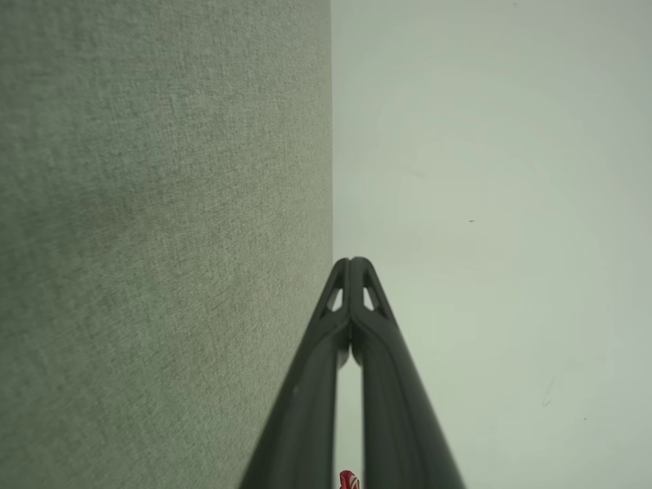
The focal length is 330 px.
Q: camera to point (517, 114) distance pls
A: The camera is 37.0 centimetres from point (517, 114).
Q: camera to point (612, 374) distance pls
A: The camera is 43.3 centimetres from point (612, 374).
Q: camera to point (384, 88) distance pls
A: The camera is 40.5 centimetres from point (384, 88).
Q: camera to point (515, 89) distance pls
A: The camera is 36.2 centimetres from point (515, 89).
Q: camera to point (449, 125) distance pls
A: The camera is 40.0 centimetres from point (449, 125).
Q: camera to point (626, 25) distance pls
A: The camera is 31.6 centimetres from point (626, 25).
